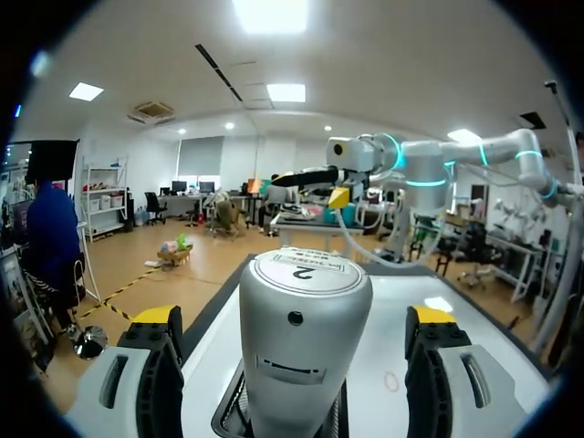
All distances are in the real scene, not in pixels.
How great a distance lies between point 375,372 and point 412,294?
29.4 centimetres

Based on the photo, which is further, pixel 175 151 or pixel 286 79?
pixel 175 151

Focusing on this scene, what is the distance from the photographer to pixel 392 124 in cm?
332.7

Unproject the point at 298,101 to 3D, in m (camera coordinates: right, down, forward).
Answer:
(0.037, -2.251, 2.983)

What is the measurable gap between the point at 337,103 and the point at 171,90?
290.0cm

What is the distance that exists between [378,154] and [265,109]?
3770 mm

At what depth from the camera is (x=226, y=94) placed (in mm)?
2586

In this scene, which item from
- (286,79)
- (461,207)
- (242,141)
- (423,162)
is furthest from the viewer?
(242,141)

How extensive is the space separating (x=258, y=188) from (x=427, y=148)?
4.455 meters

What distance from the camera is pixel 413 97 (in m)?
2.053

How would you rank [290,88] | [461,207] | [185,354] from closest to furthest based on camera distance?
[185,354]
[290,88]
[461,207]

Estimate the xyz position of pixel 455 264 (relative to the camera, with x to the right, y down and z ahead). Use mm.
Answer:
(3012, 724, 2695)

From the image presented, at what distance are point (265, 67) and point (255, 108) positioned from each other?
59.30 inches

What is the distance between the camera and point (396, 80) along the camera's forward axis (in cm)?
178.5

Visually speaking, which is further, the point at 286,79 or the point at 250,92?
the point at 250,92

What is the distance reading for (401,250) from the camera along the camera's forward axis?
6.739 ft

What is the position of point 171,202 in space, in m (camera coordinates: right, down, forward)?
(-3.591, -0.683, 4.661)

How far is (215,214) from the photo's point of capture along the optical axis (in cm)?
362.0

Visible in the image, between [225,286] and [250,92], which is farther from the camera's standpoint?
[250,92]

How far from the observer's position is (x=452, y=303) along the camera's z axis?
0.346 m

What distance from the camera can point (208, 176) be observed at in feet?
15.479

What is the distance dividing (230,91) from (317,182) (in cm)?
321.0

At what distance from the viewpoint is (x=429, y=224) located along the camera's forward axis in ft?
6.532
